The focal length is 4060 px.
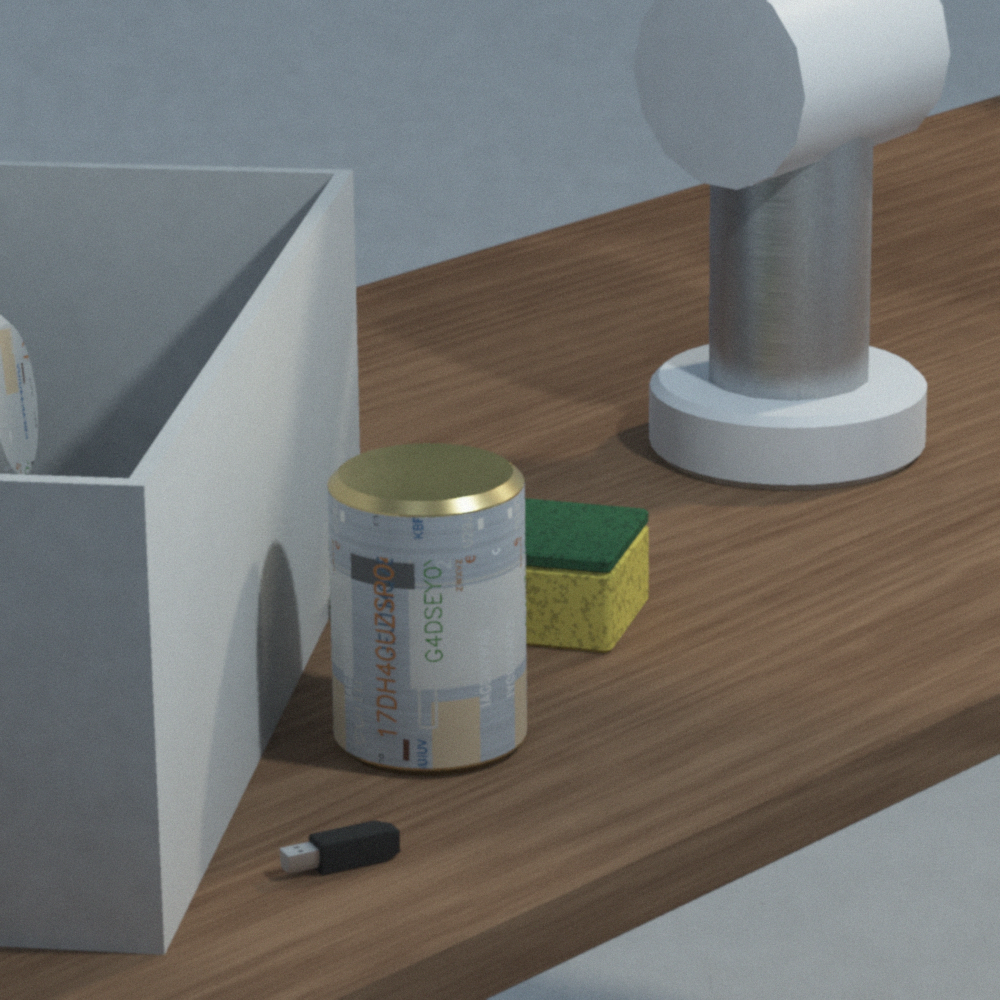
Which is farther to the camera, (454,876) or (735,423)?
(735,423)

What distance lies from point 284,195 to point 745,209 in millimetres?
228

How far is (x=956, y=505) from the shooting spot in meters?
1.80

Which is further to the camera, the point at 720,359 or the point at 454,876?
the point at 720,359

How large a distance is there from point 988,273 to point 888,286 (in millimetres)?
59

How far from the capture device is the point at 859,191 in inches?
71.54

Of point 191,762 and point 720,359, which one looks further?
point 720,359

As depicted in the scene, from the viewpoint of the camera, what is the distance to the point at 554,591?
5.374 feet

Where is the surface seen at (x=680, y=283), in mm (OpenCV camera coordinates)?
(95, -114, 2133)

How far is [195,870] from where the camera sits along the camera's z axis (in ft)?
4.70

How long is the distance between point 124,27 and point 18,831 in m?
4.64

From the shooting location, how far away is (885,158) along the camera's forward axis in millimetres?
2368

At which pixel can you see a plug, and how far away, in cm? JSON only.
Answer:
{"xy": [343, 848], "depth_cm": 144.5}

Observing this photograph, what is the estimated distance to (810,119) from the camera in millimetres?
1763

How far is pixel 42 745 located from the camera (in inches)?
53.80

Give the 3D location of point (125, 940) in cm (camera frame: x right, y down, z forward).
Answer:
(-12.8, 15.1, 138.7)

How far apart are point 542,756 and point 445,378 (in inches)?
18.51

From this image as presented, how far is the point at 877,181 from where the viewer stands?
7.612ft
